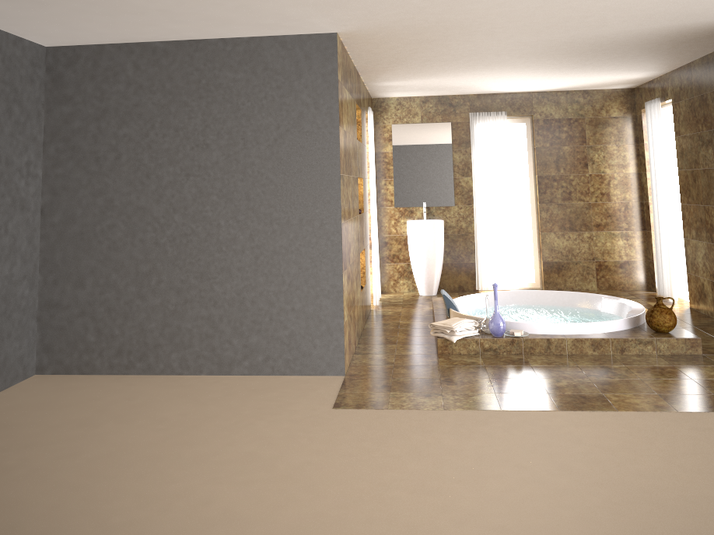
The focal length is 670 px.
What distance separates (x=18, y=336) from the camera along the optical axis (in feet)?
16.6

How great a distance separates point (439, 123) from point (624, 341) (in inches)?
157

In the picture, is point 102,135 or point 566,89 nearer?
point 102,135

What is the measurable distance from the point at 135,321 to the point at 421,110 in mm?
4817

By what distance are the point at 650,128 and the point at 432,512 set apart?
6.19 m

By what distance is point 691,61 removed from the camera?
650cm

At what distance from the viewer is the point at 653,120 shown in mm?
7663

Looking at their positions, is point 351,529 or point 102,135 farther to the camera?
point 102,135

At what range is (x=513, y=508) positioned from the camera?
310cm

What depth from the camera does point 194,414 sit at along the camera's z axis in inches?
172

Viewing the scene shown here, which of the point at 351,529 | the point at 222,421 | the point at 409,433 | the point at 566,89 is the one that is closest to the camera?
the point at 351,529

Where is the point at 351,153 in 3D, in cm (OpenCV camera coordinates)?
(-4, -98, 582)

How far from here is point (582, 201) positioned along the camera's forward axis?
8.53 metres

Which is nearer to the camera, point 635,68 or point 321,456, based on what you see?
point 321,456

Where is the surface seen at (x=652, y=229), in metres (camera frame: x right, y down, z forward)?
(3.56, -0.47, 8.30)

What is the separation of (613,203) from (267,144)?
523 centimetres

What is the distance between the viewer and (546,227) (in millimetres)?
8609

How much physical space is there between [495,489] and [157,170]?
324 cm

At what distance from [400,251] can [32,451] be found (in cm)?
558

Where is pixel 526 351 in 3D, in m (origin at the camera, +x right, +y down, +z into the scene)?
(1.33, 0.63, 5.60)

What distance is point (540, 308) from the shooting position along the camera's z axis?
278 inches

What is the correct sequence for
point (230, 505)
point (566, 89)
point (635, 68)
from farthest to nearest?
point (566, 89)
point (635, 68)
point (230, 505)

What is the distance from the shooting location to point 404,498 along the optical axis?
3.21 m
